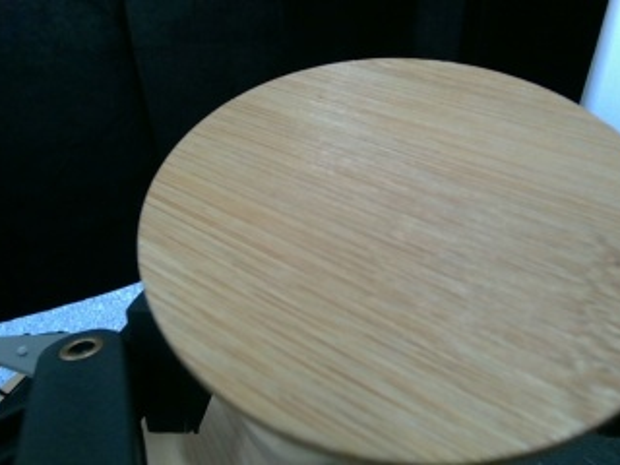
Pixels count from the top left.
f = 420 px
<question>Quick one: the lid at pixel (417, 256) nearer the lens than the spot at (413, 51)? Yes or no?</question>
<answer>Yes.</answer>
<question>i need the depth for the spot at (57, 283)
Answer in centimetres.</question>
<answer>Approx. 118.8 cm.</answer>
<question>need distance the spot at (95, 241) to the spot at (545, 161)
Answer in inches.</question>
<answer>Approx. 50.1 in.</answer>
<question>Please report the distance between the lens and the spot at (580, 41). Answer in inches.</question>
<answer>Approx. 48.4 in.</answer>
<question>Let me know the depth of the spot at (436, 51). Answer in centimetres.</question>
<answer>Approx. 141.6 cm.</answer>
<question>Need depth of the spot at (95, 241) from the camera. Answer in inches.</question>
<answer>Approx. 46.8 in.</answer>
